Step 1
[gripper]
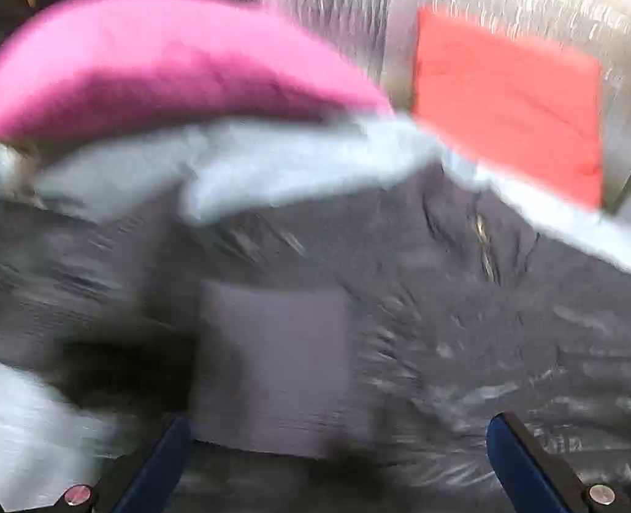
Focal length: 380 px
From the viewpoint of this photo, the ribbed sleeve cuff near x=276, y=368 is 21.8 cm away.
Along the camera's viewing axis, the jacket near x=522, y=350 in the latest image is 24.5 cm out.
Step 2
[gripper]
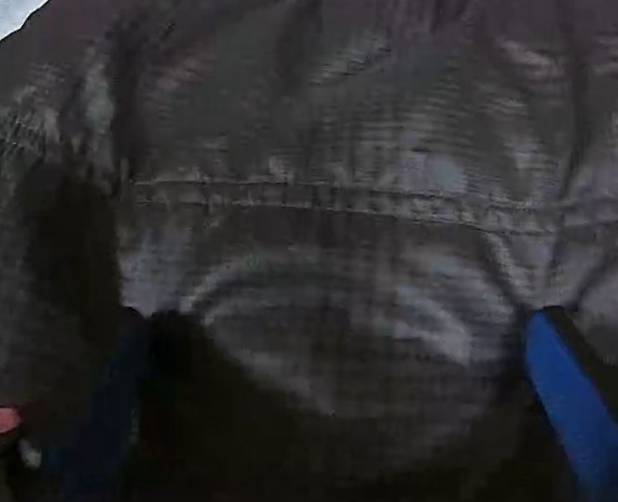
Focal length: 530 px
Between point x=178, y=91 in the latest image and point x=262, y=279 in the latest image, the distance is 6.9 cm.
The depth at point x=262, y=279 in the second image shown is 12.1 cm.
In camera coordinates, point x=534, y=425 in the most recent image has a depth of 10.1 cm.
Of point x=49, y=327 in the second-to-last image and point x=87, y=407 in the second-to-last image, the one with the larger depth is point x=49, y=327 in the second-to-last image.
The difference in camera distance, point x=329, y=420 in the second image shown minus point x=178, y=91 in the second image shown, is -4.6 cm.
